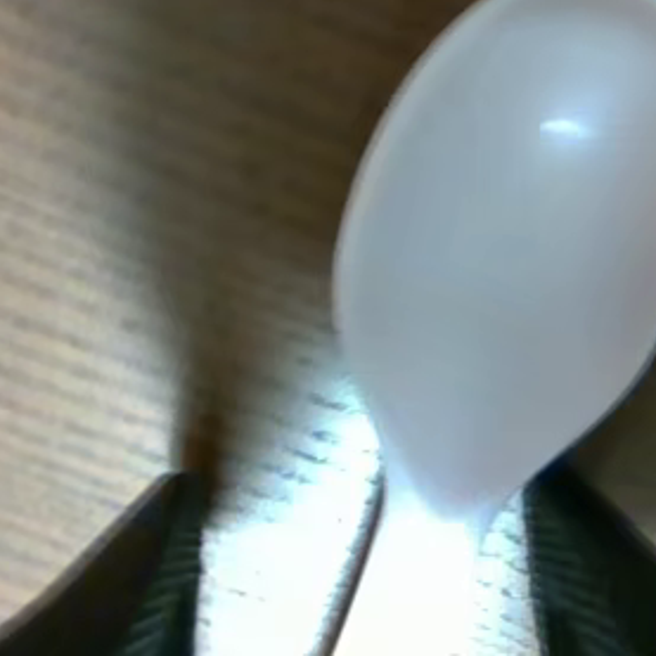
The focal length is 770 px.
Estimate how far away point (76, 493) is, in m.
0.103
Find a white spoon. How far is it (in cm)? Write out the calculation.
Location: (526, 207)
Edge pixels: (335, 263), (645, 366)
Size in pixels = √((645 − 335)² + (366 − 263)²) = 327 px
Physical size ≈ 3.4 cm
Distance = focal length × physical size / size in pixels = 770 × 3.4 / 327 = 8.0 cm
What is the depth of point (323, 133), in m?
0.079
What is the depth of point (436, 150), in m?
0.074
